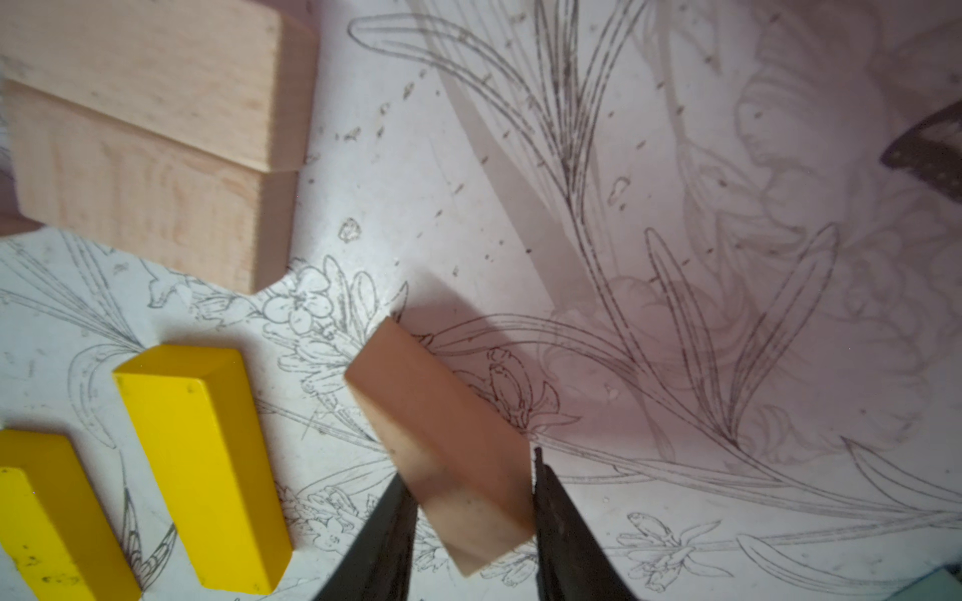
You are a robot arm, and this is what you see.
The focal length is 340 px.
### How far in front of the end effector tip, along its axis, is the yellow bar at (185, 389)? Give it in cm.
1.2 cm

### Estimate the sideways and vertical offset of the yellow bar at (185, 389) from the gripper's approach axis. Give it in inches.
left: 3.3 in, up: 0.9 in

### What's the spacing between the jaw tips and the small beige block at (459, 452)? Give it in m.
0.021 m

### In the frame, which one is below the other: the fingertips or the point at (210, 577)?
the point at (210, 577)

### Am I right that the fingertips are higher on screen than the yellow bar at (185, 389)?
no

